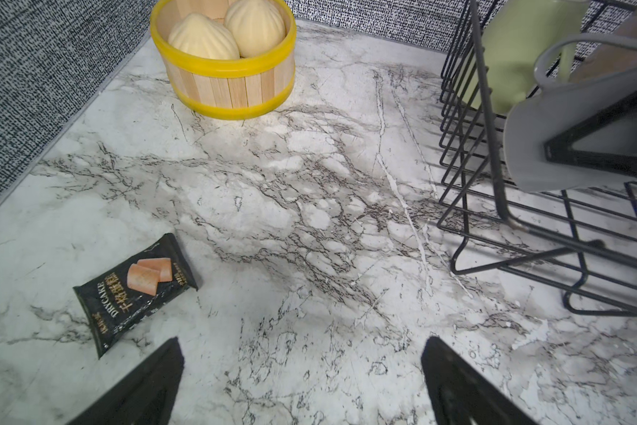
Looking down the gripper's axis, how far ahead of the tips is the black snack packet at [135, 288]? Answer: 74 mm
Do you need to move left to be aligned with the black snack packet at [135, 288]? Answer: yes
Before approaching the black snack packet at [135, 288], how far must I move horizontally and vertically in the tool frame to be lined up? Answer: 121 mm left; 40 mm down
